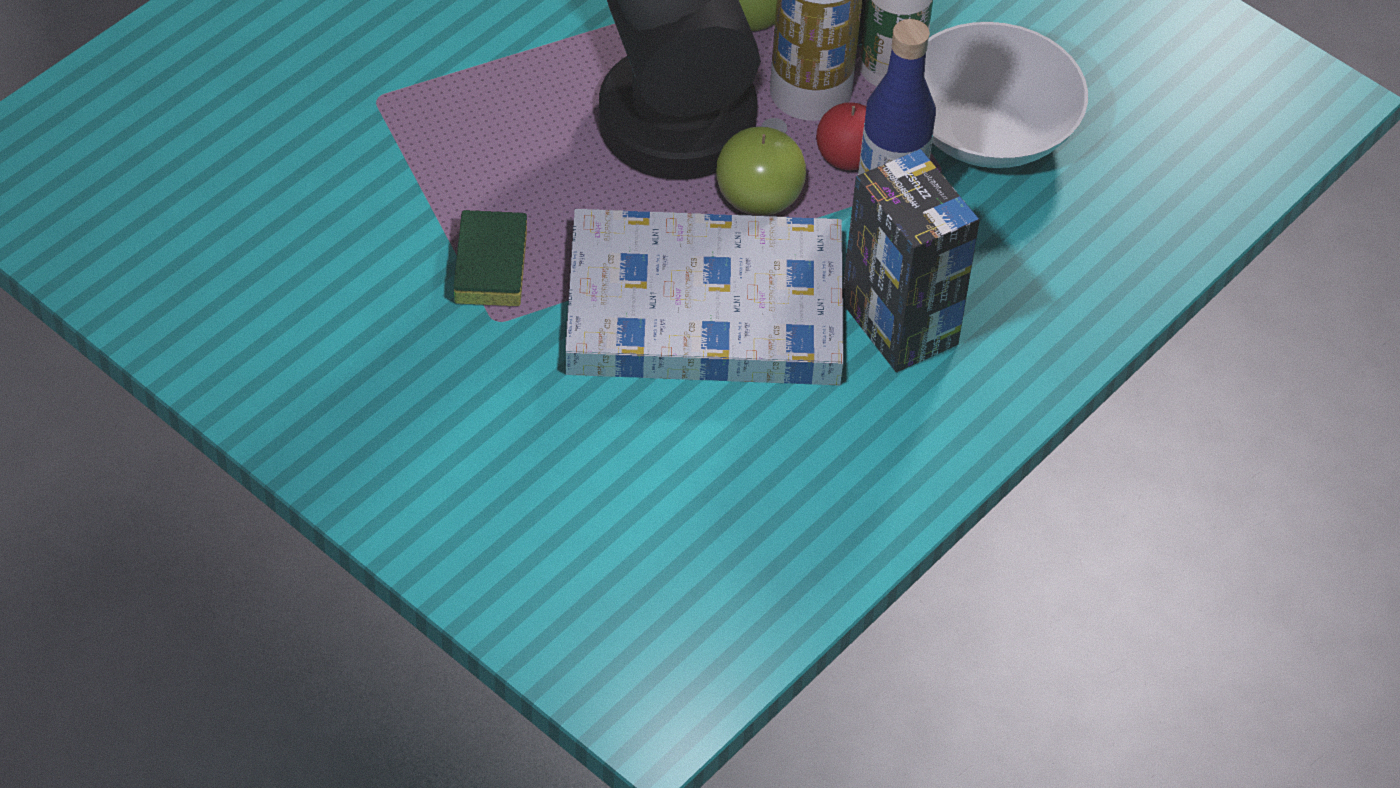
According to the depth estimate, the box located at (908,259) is 2.38 meters from the camera.
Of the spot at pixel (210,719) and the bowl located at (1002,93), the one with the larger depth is the spot at pixel (210,719).
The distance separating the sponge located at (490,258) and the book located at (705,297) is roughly 0.19 meters.
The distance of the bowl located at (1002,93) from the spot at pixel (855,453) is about 0.44 meters.
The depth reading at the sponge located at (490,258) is 2.52 meters.
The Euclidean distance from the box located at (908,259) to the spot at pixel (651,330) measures 0.24 meters.
